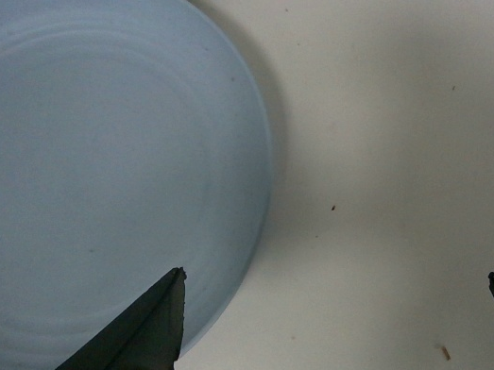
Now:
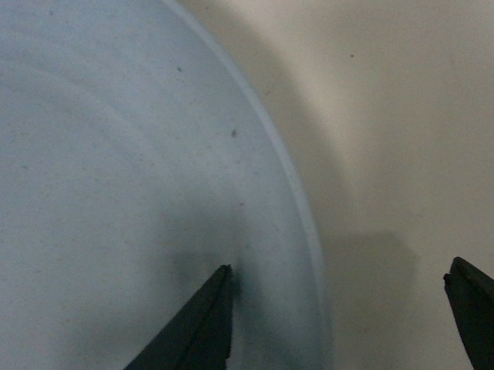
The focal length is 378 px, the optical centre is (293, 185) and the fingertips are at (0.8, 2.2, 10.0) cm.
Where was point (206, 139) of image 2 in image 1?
[218, 83]
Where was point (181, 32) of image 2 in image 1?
[208, 31]
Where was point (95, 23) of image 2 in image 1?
[163, 26]
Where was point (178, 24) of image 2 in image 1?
[207, 27]
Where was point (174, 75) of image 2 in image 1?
[203, 52]
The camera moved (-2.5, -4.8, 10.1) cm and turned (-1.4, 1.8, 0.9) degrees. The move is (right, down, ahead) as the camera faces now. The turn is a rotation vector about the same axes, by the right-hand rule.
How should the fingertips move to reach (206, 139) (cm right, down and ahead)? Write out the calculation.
In image 1: (218, 83)
Lens distortion: small
With the camera's turn undone = (218, 83) rotated by (1.4, -1.8, -0.9) degrees = (203, 74)
Shift in y = 74 - 139 = -65 px
Pixels from centre = 74 - 185 = -111 px
Depth = (focal length * move down - pixels from centre * move ahead) / shift = (378 * (-4.8) - (-111) * 10.1) / (-65) = (-1814.4 - (-1121.1)) / (-65) = -693.3 / (-65) = 10.7 cm
Right of the camera = (x - centre x) * depth / focal length = (206 - 293) * 10.7 / 378 = -2.5 cm
Down from the camera = (y - centre y) * depth / focal length = (139 - 185) * 10.7 / 378 = -1.3 cm
Offset = (right, down, depth) - fingertips = (-2.5, -1.3, 10.7) - (0.8, 2.2, 10.0) = (-3.3, -3.5, 0.7) cm
Is that point where the fingertips would close? no
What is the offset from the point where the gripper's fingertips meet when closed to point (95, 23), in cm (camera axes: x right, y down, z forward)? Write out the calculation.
In image 1: (163, 26)
Lens distortion: too large to triangulate
Estimated depth ~ 10.6 cm
Right of the camera = (x - centre x) * depth / focal length = (95 - 293) * 10.6 / 378 = -5.6 cm
Down from the camera = (y - centre y) * depth / focal length = (23 - 185) * 10.6 / 378 = -4.5 cm
Offset = (right, down, depth) - fingertips = (-5.6, -4.5, 10.6) - (0.8, 2.2, 10.0) = (-6.4, -6.7, 0.6) cm
Is that point where the fingertips would close? no
